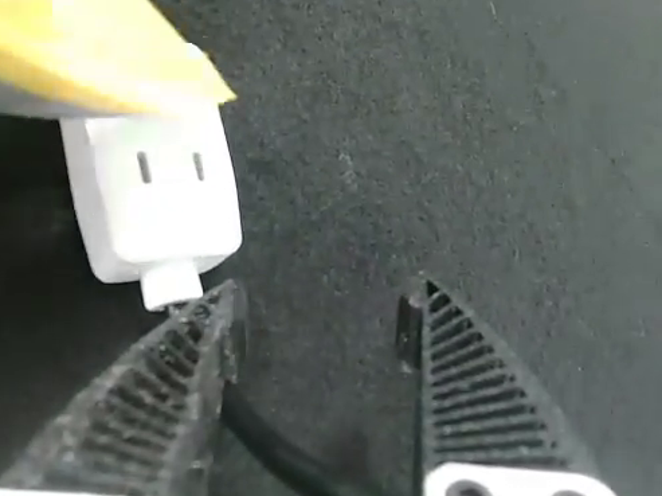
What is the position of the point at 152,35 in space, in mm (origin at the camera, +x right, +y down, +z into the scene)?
(-27, -32, 90)

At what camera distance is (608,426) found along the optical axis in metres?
0.208

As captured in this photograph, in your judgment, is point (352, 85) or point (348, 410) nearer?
point (348, 410)

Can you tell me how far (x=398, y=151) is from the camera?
19.1 cm

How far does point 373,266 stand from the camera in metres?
0.172

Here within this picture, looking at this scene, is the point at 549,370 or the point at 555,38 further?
the point at 555,38

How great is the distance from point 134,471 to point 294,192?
9.5cm

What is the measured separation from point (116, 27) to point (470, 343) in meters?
0.076

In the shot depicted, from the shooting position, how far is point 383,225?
17.9cm

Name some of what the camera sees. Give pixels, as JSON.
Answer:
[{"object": "black cable", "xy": [285, 460]}]

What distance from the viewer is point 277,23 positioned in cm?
17.9

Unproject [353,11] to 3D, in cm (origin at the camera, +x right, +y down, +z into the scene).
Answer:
(0.8, -7.8, 19.8)

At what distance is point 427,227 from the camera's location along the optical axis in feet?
0.617

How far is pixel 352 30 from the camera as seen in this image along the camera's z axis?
0.640ft

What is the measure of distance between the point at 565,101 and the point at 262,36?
0.139m

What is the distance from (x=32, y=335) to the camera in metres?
0.118

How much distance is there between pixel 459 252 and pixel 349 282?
0.046m

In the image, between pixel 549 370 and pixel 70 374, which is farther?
pixel 549 370
